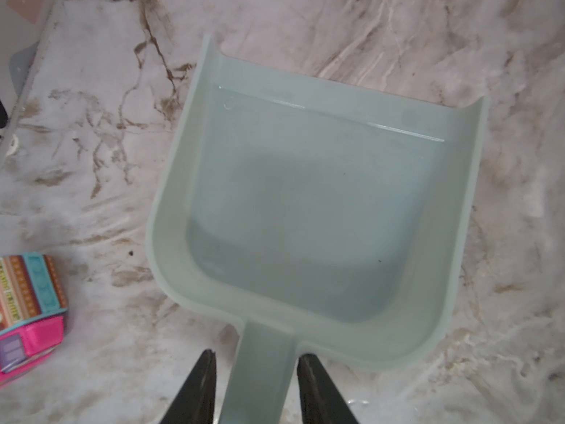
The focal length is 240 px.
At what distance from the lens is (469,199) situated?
12.0 centimetres

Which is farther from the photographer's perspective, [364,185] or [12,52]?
[12,52]

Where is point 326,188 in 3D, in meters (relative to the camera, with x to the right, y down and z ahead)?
(0.021, -0.010, 0.122)

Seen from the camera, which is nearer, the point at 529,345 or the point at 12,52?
the point at 529,345

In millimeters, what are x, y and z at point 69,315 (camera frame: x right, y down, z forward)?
(-110, 49, 112)

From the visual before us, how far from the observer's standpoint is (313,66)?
0.130 metres

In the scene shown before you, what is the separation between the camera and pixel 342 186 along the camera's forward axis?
122 mm

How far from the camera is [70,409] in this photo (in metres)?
0.108

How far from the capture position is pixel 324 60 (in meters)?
0.130

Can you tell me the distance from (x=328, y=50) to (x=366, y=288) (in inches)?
4.38

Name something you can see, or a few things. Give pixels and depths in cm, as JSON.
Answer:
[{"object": "pink toy truck", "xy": [10, 316], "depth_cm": 8.8}, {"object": "pale green dustpan", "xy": [320, 222], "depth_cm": 12.0}]

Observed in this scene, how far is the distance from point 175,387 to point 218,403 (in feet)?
0.072

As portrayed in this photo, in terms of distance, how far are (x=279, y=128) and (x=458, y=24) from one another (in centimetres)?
9.8

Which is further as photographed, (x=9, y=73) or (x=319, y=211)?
(x=9, y=73)

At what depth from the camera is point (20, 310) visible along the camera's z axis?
0.089m

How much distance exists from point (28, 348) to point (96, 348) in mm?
27

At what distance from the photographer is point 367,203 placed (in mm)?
121

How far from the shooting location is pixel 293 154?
12.3cm
